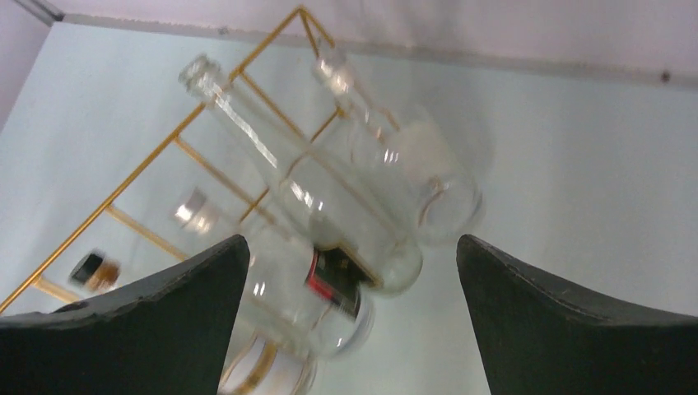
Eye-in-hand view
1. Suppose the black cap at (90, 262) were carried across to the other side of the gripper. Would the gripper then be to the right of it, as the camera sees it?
No
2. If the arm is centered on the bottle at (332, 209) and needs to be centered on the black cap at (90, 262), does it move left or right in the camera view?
Left
